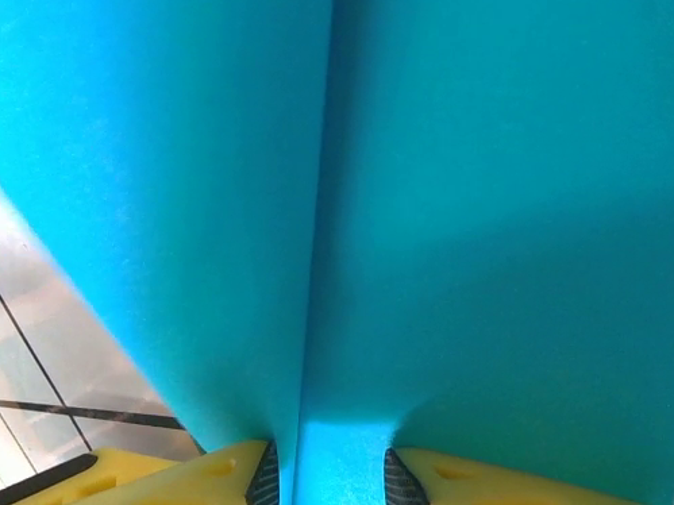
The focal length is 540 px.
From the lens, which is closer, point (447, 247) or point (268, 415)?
point (447, 247)

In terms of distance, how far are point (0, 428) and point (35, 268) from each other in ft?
0.572

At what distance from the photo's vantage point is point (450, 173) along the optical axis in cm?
6.1

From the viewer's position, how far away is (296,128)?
69 millimetres

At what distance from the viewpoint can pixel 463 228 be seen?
6.3cm

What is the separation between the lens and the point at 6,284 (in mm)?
170

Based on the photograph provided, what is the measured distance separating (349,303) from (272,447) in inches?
1.11

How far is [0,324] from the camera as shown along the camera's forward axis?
0.632 ft

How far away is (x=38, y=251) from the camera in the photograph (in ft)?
0.470

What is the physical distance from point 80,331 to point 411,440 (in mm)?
108

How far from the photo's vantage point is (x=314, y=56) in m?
0.063

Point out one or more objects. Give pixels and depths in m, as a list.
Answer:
- paper [468,168]: 0.059 m

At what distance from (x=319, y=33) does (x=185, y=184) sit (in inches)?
1.19

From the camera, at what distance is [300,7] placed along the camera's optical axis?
0.061m

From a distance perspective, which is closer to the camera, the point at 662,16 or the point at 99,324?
the point at 662,16

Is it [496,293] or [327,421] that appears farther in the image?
[327,421]

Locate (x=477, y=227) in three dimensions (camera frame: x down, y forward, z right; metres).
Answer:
(-0.003, 0.061, 0.016)

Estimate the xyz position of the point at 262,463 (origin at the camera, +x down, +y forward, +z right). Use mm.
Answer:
(32, 79, -11)
